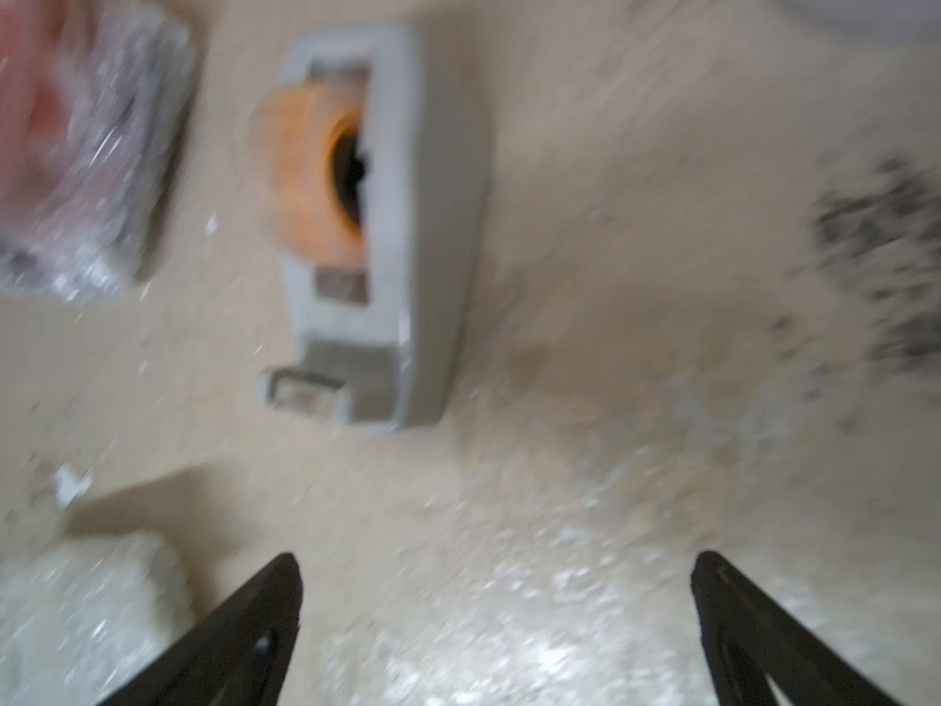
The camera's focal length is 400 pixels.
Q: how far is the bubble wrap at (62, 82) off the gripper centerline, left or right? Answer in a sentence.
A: The arm's lateral step to align the jaws with the bubble wrap at (62, 82) is 7.3 inches to the left.
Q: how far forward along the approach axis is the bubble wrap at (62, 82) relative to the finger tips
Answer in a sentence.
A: Looking down the gripper's axis, the fingertips are behind the bubble wrap at (62, 82) by 5.3 inches.
